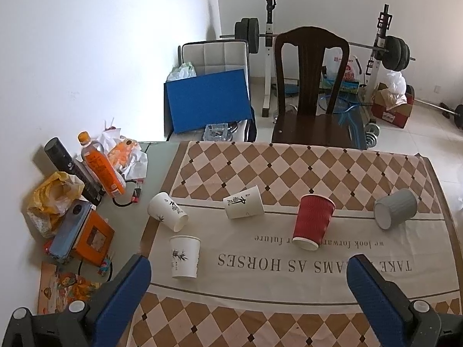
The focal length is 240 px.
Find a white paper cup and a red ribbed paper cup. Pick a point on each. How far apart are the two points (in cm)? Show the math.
White paper cup: at (163, 209), depth ≈ 54.5 cm
Red ribbed paper cup: at (315, 209), depth ≈ 51.2 cm
Difference in the image plane ≈ 35.4 cm
Depth difference = 54.5 - 51.2 = 3.3 cm
Distance = √(difference in the image plane² + depth difference²) = √(35.4² + 3.3²) = 35.6 cm
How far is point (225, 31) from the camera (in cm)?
199.2
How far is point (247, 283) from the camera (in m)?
0.489
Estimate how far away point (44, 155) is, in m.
0.464
